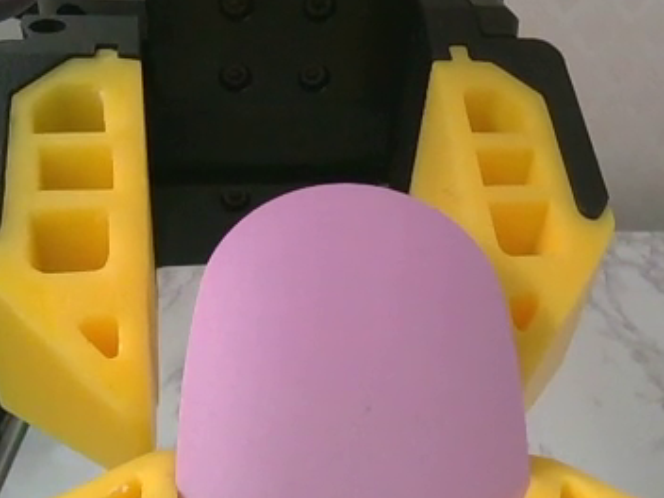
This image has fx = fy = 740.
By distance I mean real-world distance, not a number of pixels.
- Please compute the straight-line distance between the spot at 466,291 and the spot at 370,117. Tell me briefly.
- Looks like 7.9cm.
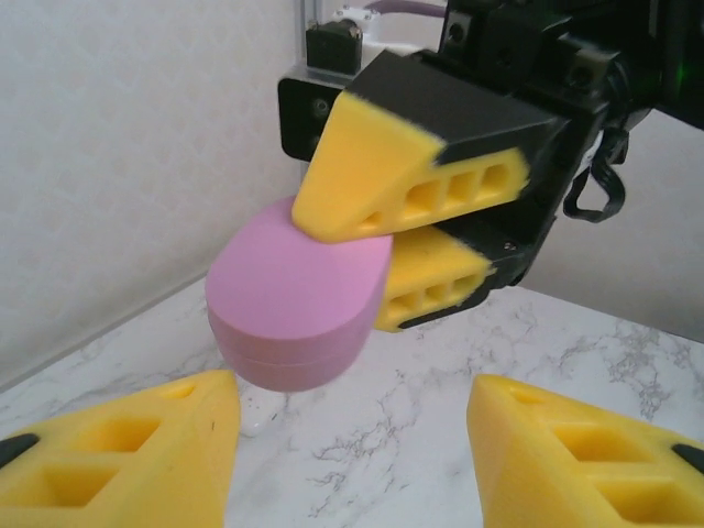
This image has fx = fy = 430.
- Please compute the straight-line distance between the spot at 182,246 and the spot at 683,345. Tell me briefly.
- Looks like 71.9cm.
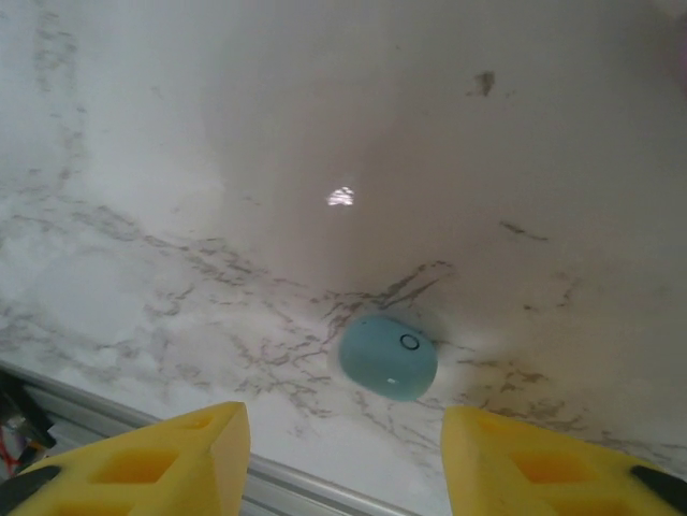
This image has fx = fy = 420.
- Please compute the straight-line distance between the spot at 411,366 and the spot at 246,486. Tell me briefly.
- Looks like 15.6cm.
